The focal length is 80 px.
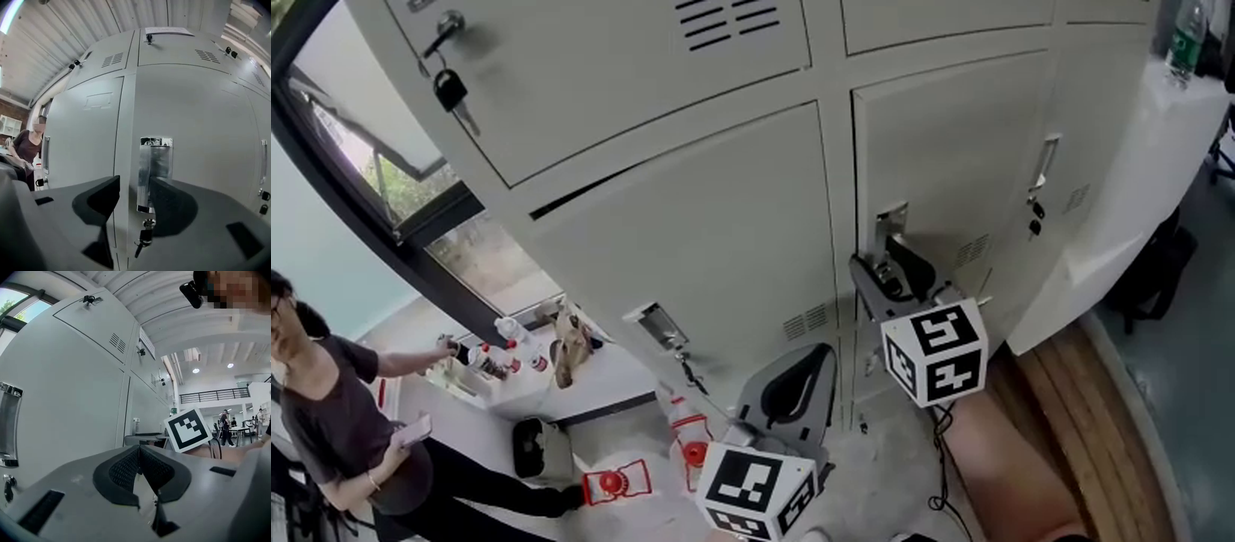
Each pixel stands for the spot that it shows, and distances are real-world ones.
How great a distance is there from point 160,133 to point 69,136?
0.631ft

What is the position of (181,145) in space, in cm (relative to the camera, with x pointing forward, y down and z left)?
(10.4, 1.5, -6.6)

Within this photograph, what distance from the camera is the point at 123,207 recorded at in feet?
0.341

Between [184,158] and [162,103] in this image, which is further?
[162,103]

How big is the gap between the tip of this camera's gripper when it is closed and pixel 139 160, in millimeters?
24

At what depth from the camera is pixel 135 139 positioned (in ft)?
0.398

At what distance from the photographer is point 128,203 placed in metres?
0.105

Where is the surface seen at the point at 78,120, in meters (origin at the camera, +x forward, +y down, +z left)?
(0.156, -0.034, 0.127)

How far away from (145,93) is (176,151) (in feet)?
0.364

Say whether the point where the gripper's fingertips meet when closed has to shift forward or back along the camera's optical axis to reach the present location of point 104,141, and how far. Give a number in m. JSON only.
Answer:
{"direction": "forward", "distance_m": 0.028}

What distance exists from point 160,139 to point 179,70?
0.160m

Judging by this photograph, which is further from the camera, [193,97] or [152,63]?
[152,63]

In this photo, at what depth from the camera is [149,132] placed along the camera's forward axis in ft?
0.389

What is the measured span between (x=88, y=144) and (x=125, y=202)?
4.77 inches

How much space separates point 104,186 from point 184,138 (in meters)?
0.115

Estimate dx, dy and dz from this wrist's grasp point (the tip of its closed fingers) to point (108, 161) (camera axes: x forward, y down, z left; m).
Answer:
(0.019, -0.012, 0.038)

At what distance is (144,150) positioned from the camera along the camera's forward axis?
0.366 feet

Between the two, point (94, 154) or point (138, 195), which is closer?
point (138, 195)

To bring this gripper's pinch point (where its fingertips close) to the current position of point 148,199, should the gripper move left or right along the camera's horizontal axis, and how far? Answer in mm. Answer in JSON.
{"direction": "right", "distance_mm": 27}

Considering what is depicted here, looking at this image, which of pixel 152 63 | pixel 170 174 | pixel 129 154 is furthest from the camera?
pixel 152 63

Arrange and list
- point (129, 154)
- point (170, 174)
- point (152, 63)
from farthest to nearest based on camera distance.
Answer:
point (152, 63) → point (129, 154) → point (170, 174)

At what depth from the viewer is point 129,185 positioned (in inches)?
4.34

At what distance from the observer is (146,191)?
112mm

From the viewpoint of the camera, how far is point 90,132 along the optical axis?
0.467 feet

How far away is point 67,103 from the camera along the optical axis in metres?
0.187

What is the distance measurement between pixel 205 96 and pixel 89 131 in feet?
0.751

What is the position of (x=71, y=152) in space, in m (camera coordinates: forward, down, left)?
(0.142, 0.035, 0.138)
